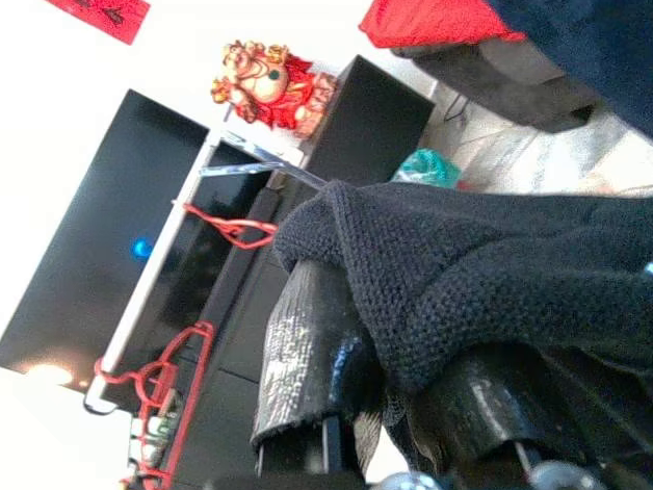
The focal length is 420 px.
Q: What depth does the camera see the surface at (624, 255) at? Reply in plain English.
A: It's roughly 7.7 centimeters from the lens.
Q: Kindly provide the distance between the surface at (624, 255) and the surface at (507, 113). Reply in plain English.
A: roughly 109.2 centimeters
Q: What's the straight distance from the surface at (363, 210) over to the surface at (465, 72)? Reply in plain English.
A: I get 101.4 centimeters.
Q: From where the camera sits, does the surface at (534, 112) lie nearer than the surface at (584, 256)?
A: No.
